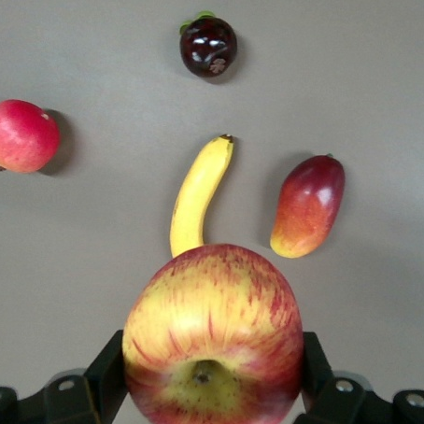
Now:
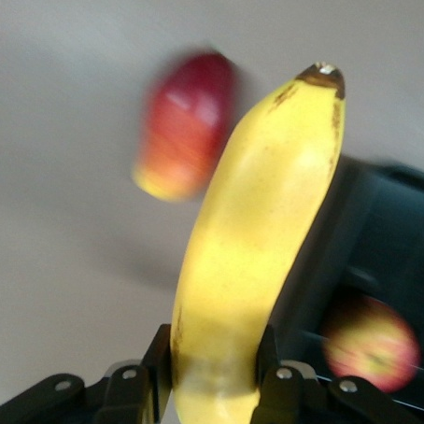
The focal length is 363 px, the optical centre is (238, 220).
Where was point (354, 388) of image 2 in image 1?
on the gripper
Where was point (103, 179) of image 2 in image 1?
[235, 243]
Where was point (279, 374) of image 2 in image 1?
on the gripper
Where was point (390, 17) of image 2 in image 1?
out of view
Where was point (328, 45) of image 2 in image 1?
[402, 145]
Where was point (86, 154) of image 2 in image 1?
[224, 225]
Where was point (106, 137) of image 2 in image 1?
[239, 213]
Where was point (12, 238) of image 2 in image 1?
hidden
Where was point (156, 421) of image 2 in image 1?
on the gripper
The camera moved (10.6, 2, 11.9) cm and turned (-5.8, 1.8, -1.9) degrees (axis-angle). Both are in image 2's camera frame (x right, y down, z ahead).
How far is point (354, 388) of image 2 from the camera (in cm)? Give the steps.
Match in image 1: it moves with the camera, so can't triangulate
Estimated depth ≈ 10.7 cm
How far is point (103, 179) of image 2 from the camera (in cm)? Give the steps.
Match in image 1: (235, 243)
Lens distortion: small
Without the rotation = (235, 243) rotated by (5.8, -1.8, 1.9) degrees = (223, 206)
Disparity in x = 223 - 103 = 120 px
Pixels from centre = 223 - 238 = -15 px
Depth = (focal length × move right - pixels from centre × move ahead) / disparity = (363 × 10.6 - (-15) × 11.9) / 120 = (3847.8 - (-178.5)) / 120 = 4026.3 / 120 = 33.6 cm
